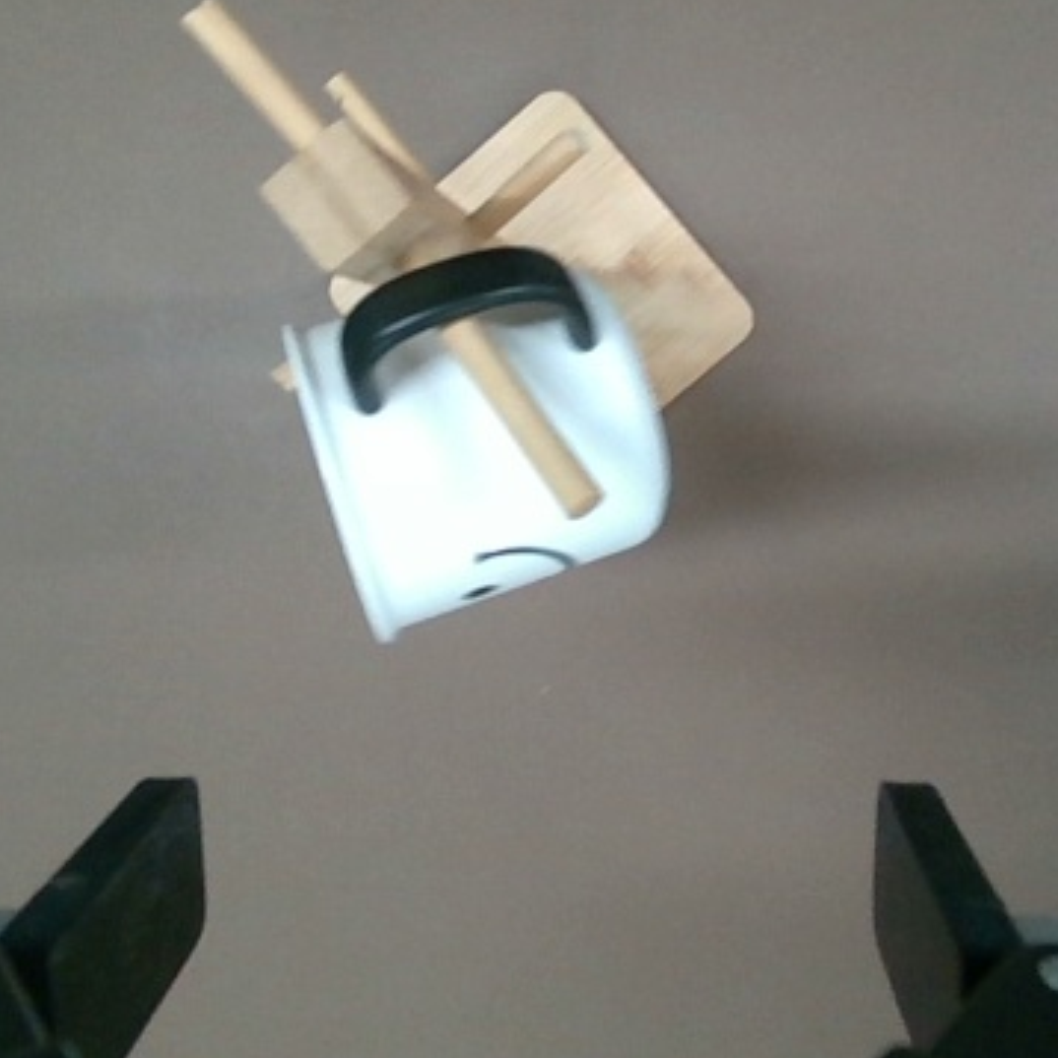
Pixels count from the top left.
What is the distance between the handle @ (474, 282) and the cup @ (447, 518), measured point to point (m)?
0.068m
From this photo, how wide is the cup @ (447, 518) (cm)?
9.2cm
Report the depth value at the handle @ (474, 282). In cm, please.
26.9cm
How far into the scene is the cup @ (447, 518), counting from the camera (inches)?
11.9in
